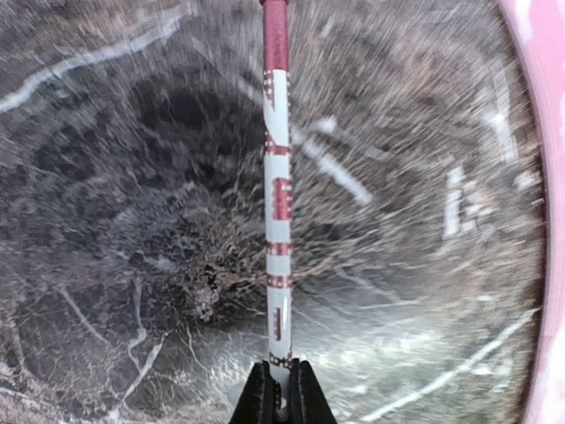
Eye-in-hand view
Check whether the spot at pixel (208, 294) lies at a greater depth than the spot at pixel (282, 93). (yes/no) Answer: Yes
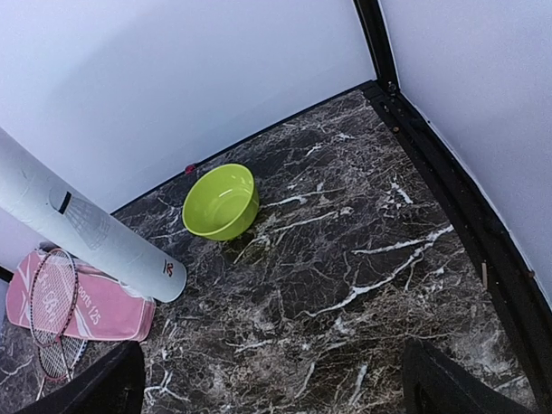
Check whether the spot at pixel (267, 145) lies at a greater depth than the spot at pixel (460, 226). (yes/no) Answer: Yes
